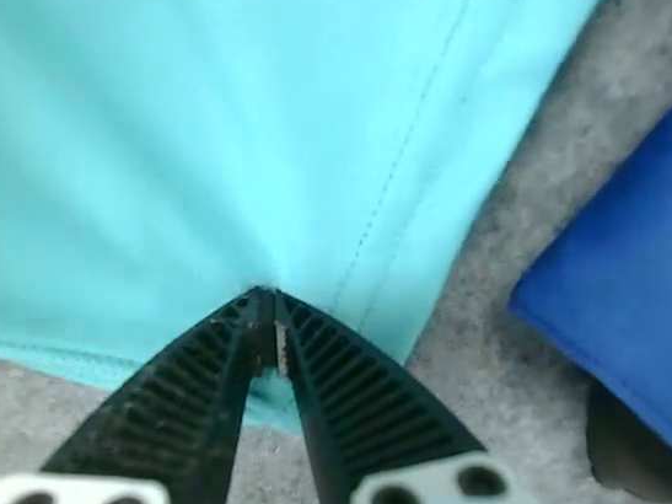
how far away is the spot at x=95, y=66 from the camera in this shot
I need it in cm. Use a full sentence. The range from the camera to the spot at x=95, y=66 is 11.6 centimetres.
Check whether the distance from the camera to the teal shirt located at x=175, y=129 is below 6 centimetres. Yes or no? no
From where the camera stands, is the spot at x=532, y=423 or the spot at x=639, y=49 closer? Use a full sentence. Of the spot at x=532, y=423 and the spot at x=639, y=49, the one in front from the camera's view is the spot at x=639, y=49.
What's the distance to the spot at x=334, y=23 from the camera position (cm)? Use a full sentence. The z-distance from the camera to the spot at x=334, y=23 is 11.4 centimetres.
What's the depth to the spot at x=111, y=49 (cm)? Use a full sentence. Measured from the camera, the spot at x=111, y=49 is 11.5 centimetres away.
